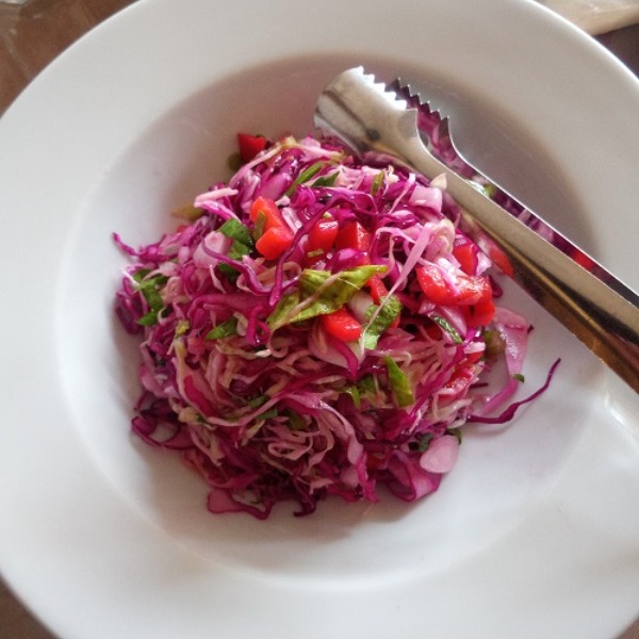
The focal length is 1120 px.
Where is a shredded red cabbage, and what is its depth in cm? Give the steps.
Position in the image: (288, 345)
Opposite edges: (141, 342), (527, 323)
Apparent span = sqrt((527 - 141)^2 + (342 - 323)^2) = 386 px
Physical span ≈ 14.0 cm
Depth = focal length * physical span / apparent span = 1120 * 14.0 / 386 = 40.6 cm
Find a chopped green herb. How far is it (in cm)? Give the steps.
Position in the image: (320, 294)
Opposite edges: (266, 321), (384, 266)
Apparent span = sqrt((384 - 266)^2 + (321 - 266)^2) = 130 px
Physical span ≈ 4.4 cm
Depth = focal length * physical span / apparent span = 1120 * 4.4 / 130 = 37.9 cm
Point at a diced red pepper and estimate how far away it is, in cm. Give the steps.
Position in the image: (453, 292)
Opposite edges: (418, 280), (491, 295)
Apparent span = sqrt((491 - 418)^2 + (295 - 280)^2) = 75 px
Physical span ≈ 2.6 cm
Depth = focal length * physical span / apparent span = 1120 * 2.6 / 75 = 38.8 cm
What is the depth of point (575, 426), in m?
0.39
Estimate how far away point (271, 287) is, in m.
0.39
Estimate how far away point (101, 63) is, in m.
0.41
